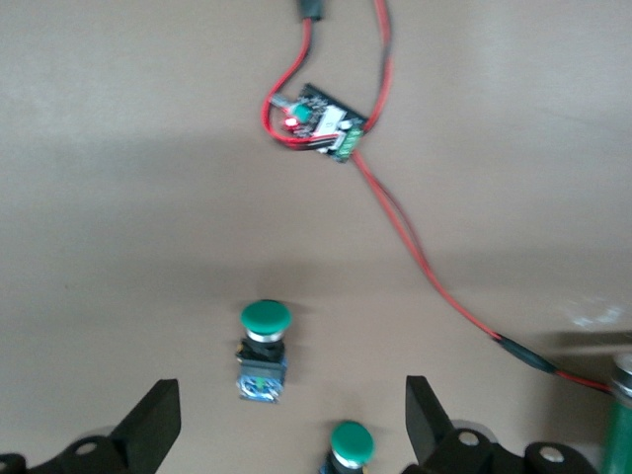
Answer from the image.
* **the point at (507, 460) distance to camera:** 102 millimeters
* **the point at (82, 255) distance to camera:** 307 millimeters
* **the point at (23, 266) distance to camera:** 312 millimeters
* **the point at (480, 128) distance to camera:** 264 millimeters
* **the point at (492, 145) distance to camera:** 267 millimeters
